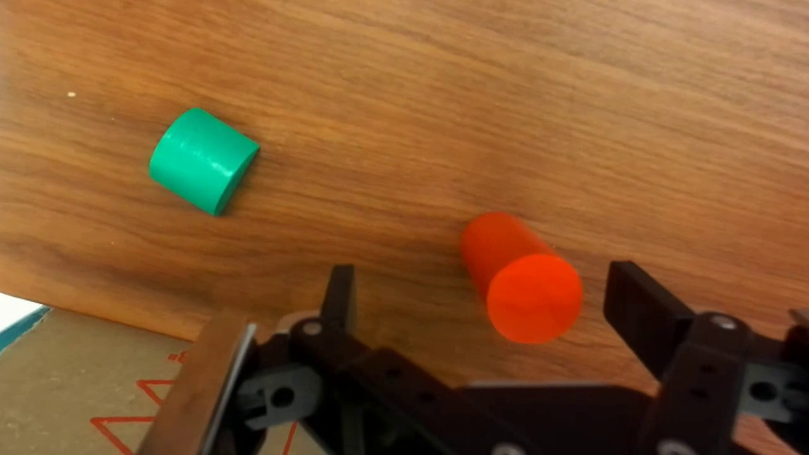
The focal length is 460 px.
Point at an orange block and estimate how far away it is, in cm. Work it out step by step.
Pixel: (526, 280)
Endpoints: (479, 294), (559, 257)
Size in pixels = √((559 − 479)² + (294 − 257)²) = 88 px
Real size ≈ 2.9 cm
Depth = focal length × real size / size in pixels = 460 × 2.9 / 88 = 15.2 cm
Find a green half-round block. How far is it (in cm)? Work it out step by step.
Pixel: (203, 153)
Endpoints: (178, 195), (223, 122)
Size in pixels = √((223 − 178)² + (195 − 122)²) = 86 px
Real size ≈ 3.4 cm
Depth = focal length × real size / size in pixels = 460 × 3.4 / 86 = 18.2 cm
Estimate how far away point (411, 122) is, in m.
0.197
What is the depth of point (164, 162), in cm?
18.0
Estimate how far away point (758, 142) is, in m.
0.197
